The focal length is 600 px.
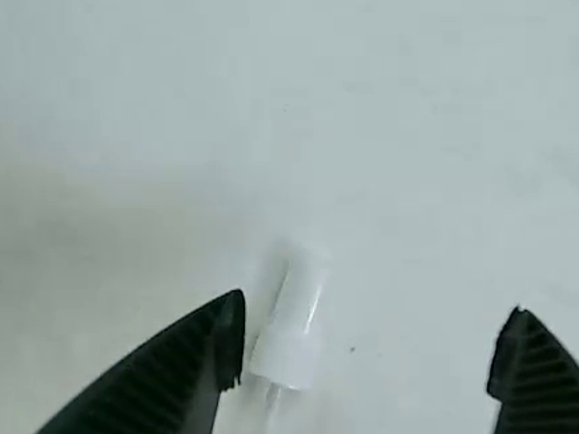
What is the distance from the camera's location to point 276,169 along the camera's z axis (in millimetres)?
216

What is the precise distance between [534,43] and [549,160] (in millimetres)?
44

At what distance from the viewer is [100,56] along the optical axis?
0.700ft

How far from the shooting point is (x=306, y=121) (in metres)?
0.218

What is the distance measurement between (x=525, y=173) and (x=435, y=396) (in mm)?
88

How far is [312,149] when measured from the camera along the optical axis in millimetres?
218

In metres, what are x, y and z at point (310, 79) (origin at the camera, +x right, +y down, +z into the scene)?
(0.008, -0.050, 0.220)

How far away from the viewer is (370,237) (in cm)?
21.7

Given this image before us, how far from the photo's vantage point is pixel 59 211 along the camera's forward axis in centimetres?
20.8

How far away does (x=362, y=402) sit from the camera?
214 mm

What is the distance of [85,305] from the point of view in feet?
0.676

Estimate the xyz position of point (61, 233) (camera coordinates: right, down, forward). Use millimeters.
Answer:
(-79, 6, 207)

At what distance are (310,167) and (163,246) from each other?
0.060 metres

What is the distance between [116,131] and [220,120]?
0.036 m

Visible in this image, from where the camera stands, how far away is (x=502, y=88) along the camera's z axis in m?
0.227

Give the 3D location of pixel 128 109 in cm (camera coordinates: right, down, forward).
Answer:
(-5.7, -3.8, 21.3)

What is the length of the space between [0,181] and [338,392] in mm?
139

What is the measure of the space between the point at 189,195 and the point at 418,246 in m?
0.085
